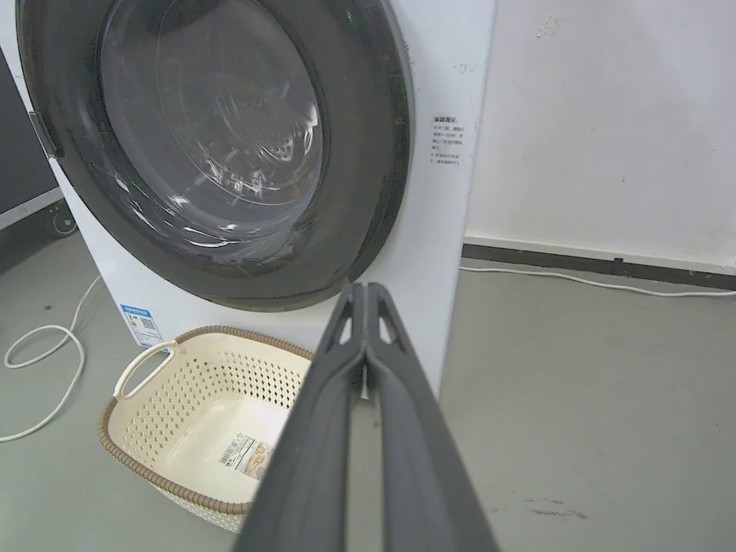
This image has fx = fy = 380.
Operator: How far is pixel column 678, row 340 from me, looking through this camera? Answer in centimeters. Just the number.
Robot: 79.1
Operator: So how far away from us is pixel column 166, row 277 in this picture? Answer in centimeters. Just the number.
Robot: 54.5
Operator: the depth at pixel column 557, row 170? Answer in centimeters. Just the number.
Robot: 86.4
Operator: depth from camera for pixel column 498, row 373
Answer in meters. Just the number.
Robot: 0.735
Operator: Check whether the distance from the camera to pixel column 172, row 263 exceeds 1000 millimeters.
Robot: No.
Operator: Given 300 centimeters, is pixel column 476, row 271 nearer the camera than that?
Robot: Yes.
